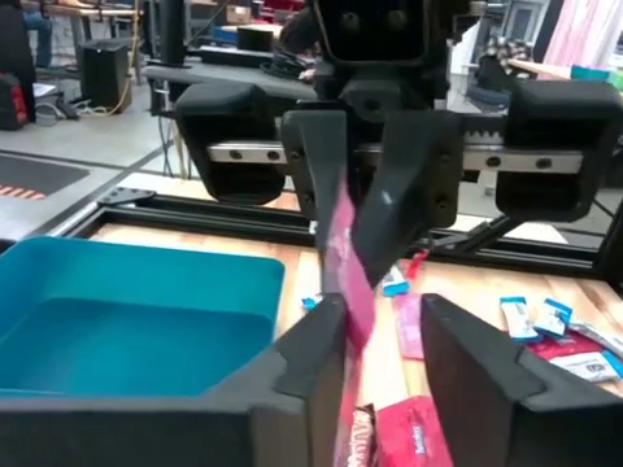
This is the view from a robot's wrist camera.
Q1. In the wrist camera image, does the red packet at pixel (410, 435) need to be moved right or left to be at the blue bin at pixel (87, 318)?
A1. Left.

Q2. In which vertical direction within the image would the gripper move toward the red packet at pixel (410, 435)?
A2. Down.

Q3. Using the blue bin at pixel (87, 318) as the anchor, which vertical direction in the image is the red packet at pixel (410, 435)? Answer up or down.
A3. Down.

